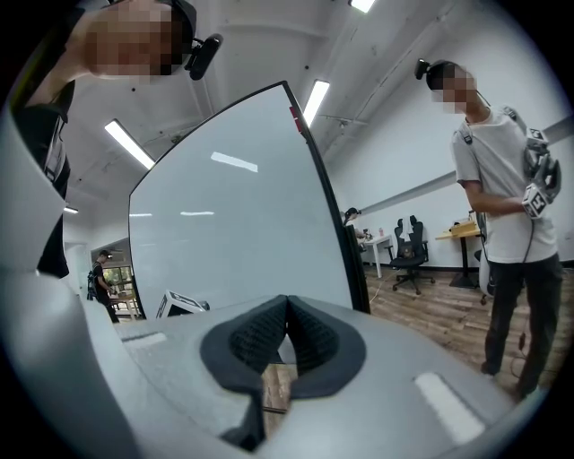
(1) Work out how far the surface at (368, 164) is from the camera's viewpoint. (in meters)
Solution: 2.47 m
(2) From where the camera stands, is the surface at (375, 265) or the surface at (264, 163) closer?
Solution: the surface at (264, 163)
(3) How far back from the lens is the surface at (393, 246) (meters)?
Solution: 2.29 m
